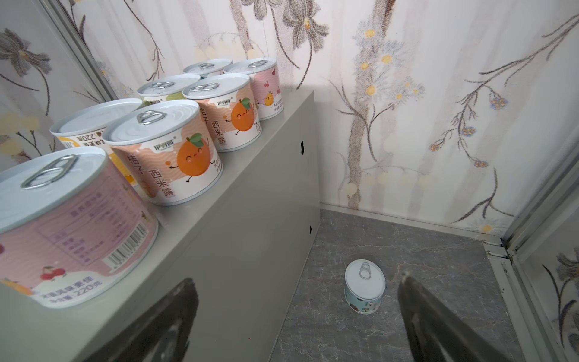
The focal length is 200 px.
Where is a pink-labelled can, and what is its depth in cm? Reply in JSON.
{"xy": [79, 227], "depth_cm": 10.9}
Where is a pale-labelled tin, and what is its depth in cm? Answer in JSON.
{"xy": [159, 138], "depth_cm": 14.9}
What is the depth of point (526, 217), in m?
0.46
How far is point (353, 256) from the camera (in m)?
0.50
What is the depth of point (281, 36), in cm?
43.9
